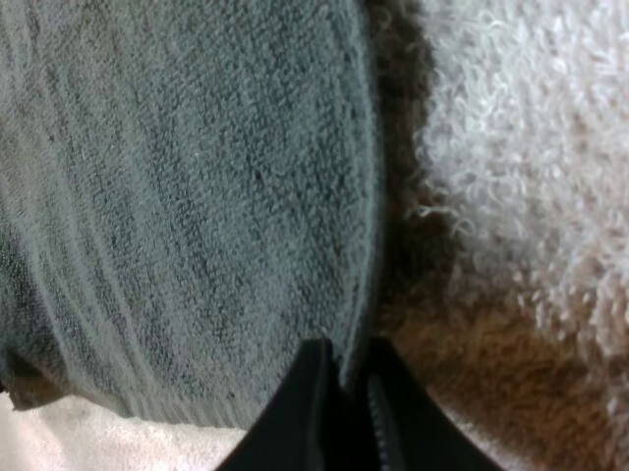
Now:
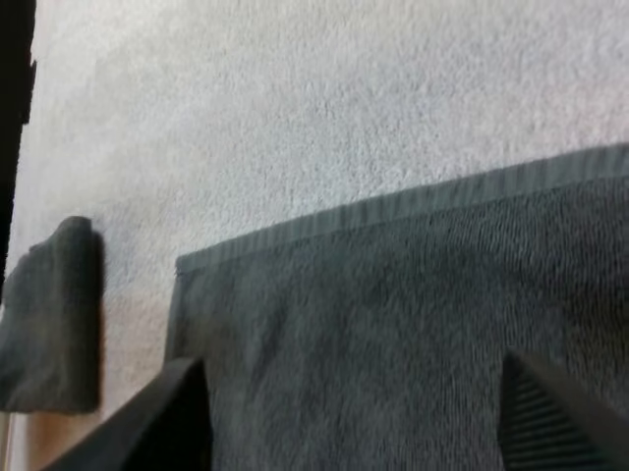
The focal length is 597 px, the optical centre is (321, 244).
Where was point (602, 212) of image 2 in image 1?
out of view
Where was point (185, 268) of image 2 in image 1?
out of view
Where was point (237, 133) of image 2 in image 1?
out of view
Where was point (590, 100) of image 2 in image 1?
out of view
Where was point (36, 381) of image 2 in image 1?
out of view
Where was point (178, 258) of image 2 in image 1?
out of view
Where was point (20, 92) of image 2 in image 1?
out of view
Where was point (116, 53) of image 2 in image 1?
out of view
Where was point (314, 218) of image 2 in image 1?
out of view
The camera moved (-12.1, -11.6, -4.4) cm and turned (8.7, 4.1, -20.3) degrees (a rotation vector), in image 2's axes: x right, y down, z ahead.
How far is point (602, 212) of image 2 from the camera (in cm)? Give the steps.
Same point in image 1: out of view, so can't triangulate
Estimated depth: about 20.7 cm
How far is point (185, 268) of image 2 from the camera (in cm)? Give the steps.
Same point in image 1: out of view, so can't triangulate
Estimated depth: about 40.0 cm
